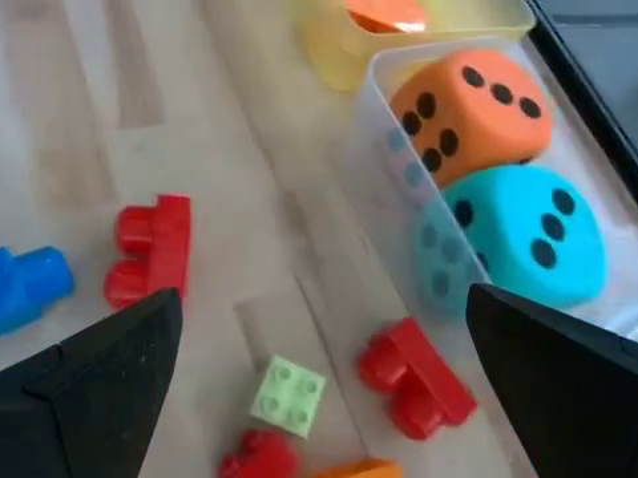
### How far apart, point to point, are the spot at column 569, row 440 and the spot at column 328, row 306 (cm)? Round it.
I get 20cm.

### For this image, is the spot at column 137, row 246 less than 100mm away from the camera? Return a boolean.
False

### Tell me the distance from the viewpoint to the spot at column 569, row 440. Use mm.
77mm, roughly.

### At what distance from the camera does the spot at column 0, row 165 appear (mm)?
It's about 231mm away.

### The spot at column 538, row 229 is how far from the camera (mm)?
It's 241mm away.

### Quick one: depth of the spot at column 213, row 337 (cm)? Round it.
That's 24cm.

